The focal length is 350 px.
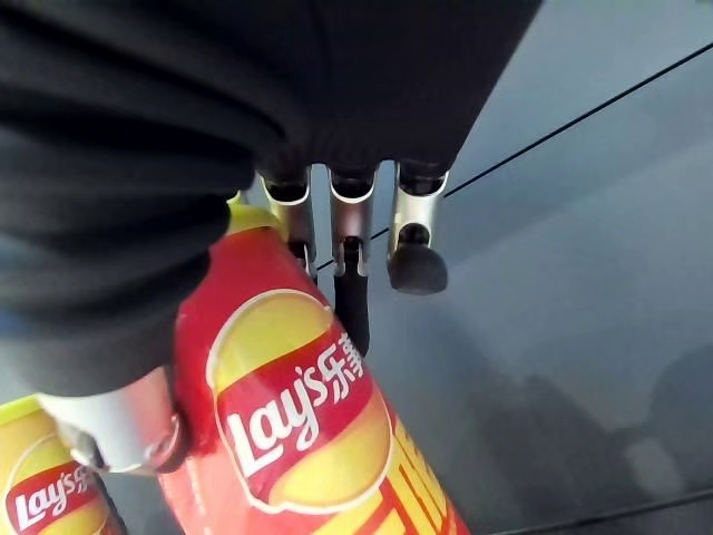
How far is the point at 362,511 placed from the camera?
7.8 centimetres

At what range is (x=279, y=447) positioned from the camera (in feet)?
0.257

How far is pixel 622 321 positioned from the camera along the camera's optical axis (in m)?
0.212

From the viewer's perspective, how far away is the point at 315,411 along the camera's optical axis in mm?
81

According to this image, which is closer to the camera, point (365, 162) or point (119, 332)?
point (119, 332)

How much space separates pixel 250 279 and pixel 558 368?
22.4 centimetres

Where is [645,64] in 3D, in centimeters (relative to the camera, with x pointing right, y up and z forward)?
(17.0, 12.2, 19.2)

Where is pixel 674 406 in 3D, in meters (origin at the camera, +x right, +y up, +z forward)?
(0.198, -0.072, 0.206)

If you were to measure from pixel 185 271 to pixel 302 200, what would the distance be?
76mm

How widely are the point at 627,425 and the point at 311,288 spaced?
23.6 cm

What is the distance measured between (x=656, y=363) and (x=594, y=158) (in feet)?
0.415

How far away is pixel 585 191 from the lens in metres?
0.212

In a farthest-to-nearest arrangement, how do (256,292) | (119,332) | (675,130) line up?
(675,130) > (256,292) > (119,332)

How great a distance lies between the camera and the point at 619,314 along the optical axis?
0.212 m

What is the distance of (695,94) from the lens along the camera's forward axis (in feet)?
0.607

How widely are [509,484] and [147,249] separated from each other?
0.948ft

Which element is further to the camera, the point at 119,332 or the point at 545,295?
the point at 545,295

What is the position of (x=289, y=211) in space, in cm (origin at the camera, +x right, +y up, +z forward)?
(-1.8, 2.7, 12.9)

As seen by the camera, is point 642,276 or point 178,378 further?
point 642,276

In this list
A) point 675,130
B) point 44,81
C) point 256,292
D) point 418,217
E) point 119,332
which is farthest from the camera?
point 675,130

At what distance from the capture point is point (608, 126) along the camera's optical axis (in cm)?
20.3

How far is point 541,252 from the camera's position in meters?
0.225

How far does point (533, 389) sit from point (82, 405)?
251 millimetres
